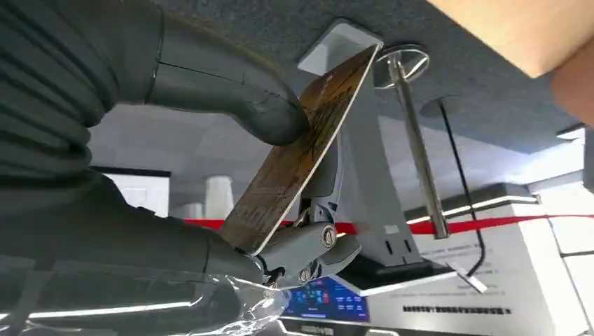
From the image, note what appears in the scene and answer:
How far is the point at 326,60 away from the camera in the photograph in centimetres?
142.2

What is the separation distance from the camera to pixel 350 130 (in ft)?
3.636

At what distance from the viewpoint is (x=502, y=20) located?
0.989 feet

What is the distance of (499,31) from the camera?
31.6cm

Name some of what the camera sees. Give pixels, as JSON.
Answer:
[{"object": "brownish card", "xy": [302, 150]}]

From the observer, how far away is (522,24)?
1.018 ft

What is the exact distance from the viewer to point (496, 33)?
31.7cm

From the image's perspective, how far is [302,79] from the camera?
157.6 cm

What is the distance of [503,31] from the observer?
317 mm
